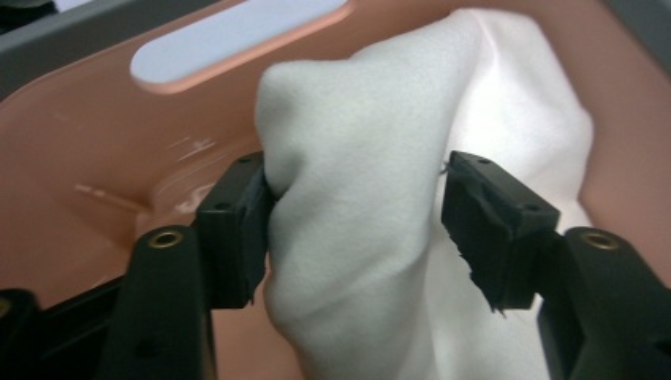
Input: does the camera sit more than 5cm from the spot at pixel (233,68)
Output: yes
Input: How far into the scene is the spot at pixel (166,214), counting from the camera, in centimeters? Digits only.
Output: 15.8
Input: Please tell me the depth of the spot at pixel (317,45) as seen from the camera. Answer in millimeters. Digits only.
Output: 136
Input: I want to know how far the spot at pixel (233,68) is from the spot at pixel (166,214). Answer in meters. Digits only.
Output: 0.077
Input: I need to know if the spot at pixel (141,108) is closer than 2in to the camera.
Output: no
